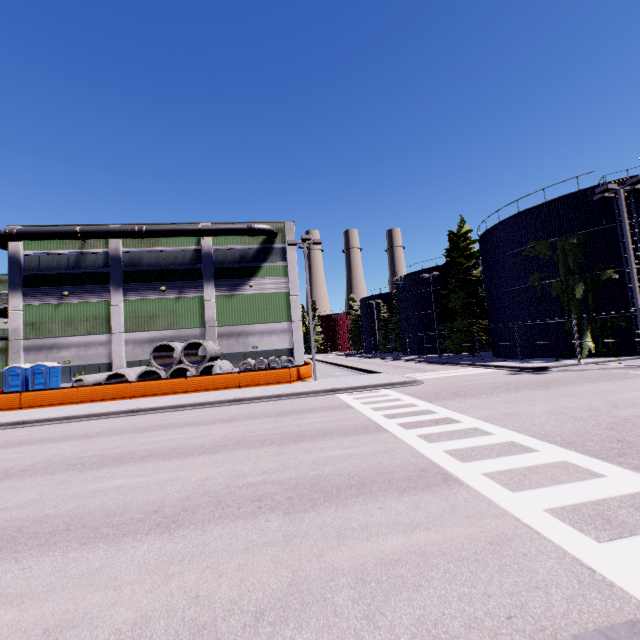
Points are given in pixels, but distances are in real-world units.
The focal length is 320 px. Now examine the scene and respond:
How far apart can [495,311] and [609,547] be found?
2981 cm

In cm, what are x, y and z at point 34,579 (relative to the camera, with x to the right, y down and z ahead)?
(-363, 330, 407)

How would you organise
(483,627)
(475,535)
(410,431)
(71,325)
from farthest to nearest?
(71,325) → (410,431) → (475,535) → (483,627)

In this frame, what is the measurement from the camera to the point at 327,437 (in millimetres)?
9273

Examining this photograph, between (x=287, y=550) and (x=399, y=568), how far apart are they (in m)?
1.46

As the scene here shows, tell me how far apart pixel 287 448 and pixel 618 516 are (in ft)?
21.4

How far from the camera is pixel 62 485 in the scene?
23.6 ft

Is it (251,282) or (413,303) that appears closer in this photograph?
(251,282)

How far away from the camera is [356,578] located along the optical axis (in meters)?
3.64

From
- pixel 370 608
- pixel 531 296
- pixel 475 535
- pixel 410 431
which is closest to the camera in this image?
pixel 370 608

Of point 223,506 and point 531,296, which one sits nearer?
point 223,506

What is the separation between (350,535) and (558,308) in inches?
1056

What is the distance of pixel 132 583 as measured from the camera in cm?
385

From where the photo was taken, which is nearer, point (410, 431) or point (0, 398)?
point (410, 431)

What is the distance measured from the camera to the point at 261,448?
873 cm

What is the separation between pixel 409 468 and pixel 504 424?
4.28 meters

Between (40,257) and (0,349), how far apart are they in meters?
8.47

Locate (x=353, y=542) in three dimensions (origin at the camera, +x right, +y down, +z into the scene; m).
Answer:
(0.45, 2.99, 4.30)

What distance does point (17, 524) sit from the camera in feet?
18.2

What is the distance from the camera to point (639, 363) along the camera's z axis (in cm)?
1877

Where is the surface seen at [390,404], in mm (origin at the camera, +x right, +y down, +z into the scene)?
(2926, 3507, 13281)

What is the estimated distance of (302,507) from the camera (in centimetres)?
534

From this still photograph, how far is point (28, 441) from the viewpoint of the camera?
38.9 ft
